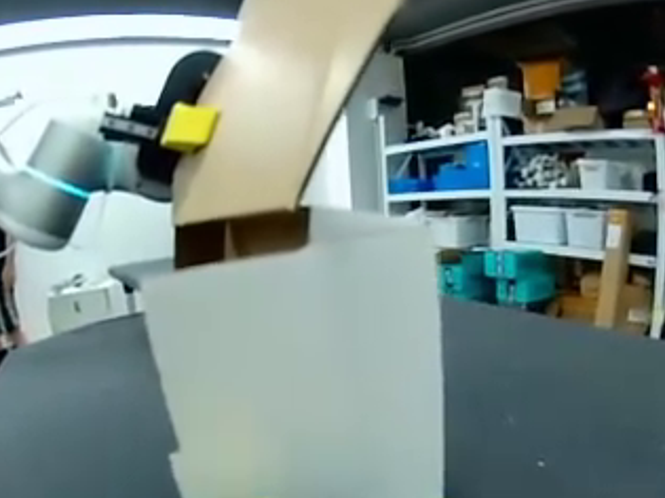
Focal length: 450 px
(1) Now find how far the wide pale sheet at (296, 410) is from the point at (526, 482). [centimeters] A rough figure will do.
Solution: 17cm
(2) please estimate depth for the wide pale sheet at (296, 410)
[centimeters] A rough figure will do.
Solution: 11cm
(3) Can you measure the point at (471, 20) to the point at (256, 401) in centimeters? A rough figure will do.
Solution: 394cm
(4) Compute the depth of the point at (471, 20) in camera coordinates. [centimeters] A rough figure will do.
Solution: 328cm
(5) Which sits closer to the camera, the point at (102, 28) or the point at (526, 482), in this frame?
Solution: the point at (526, 482)
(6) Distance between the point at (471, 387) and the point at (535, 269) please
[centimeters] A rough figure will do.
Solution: 244cm
